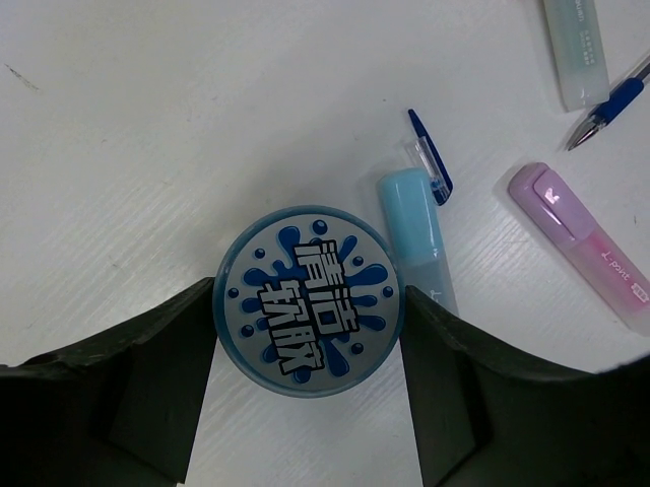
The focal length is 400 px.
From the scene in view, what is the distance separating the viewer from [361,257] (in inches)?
5.16

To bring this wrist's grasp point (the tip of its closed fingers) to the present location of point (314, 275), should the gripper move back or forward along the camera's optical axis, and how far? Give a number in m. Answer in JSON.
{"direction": "back", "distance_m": 0.020}

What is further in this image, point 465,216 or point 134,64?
point 465,216

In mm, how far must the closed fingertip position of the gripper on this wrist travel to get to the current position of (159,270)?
84

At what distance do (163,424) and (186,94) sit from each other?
0.164m

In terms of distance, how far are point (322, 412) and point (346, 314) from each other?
97mm

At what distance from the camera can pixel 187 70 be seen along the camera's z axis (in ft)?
0.623

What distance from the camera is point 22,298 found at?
0.598 feet

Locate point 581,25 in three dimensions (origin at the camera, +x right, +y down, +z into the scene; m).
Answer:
(0.133, -0.115, 0.204)

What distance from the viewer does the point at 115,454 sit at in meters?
0.058

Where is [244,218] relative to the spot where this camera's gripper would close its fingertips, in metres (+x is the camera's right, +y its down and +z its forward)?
(-0.034, -0.031, 0.046)

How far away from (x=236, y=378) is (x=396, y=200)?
0.112 metres

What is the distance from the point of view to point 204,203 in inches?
7.59

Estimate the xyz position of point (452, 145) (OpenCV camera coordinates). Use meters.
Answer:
(0.067, -0.054, 0.210)

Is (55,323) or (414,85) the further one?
(414,85)

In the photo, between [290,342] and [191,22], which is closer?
[290,342]

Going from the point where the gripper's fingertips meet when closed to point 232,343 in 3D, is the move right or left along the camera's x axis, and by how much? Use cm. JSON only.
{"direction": "left", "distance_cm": 2.1}

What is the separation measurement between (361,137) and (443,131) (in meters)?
0.044

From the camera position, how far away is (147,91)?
0.188 metres

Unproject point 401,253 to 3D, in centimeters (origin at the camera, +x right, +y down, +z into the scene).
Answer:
(3.7, 0.3, 19.6)

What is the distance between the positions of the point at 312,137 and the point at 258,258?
9.4 cm

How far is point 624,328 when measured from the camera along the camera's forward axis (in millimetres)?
228

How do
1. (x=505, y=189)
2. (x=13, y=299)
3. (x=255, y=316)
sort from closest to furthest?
(x=255, y=316), (x=13, y=299), (x=505, y=189)

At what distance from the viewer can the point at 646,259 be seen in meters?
0.229

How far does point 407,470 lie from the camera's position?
7.7cm

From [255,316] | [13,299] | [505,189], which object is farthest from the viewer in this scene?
[505,189]

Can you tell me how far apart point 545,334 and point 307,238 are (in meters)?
0.166
